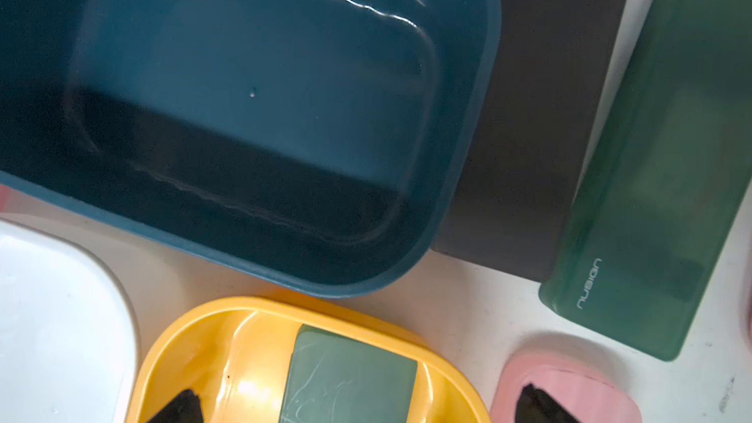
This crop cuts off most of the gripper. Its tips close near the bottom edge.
Follow the gripper's pointing line: does it get within 5 centimeters of the yellow tub at [239, 332]?
A: Yes B: No
-> B
After a 7 centimeters push forward along its pointing axis, is the end effector still shy of the yellow tub at [239, 332]?
A: Yes B: No
-> A
